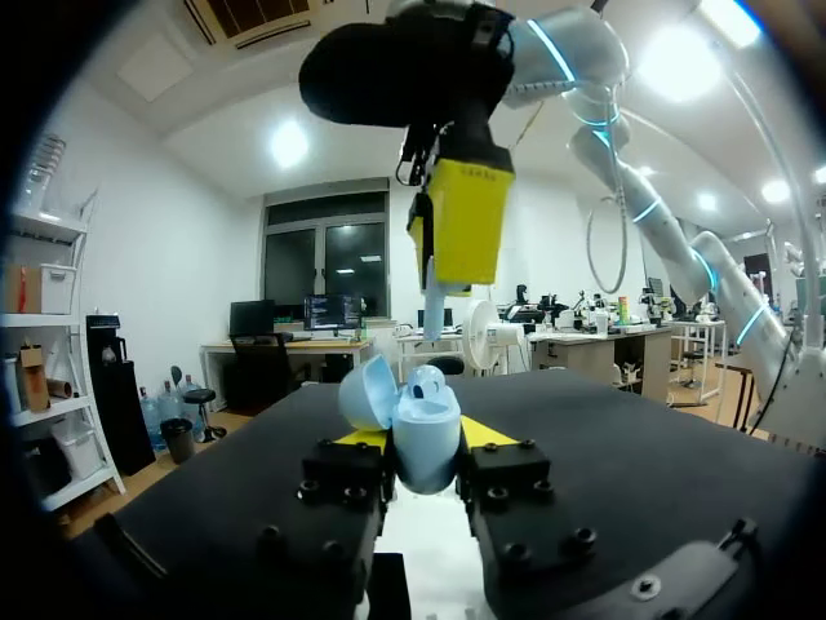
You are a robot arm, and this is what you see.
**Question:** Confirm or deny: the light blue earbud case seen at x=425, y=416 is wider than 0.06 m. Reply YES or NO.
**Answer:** NO

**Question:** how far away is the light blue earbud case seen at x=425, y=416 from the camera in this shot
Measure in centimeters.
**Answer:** The camera is 10 cm from the light blue earbud case seen at x=425, y=416.

